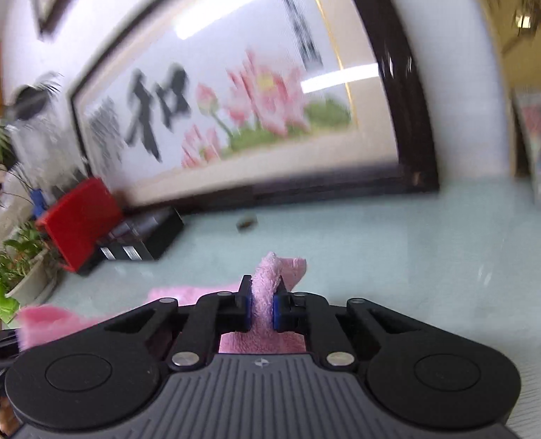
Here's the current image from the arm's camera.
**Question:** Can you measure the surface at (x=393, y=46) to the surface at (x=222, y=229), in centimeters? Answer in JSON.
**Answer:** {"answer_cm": 35.1}

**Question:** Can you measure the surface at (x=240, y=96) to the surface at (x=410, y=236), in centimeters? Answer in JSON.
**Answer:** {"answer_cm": 29.2}

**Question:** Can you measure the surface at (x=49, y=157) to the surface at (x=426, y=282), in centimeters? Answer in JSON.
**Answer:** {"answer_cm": 70.1}

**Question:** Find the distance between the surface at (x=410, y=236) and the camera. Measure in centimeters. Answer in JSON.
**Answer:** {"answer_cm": 24.2}

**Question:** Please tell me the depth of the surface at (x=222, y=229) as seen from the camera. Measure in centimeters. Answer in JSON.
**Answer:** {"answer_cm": 40.5}

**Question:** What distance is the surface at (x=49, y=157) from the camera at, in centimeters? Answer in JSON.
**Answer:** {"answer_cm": 42.2}

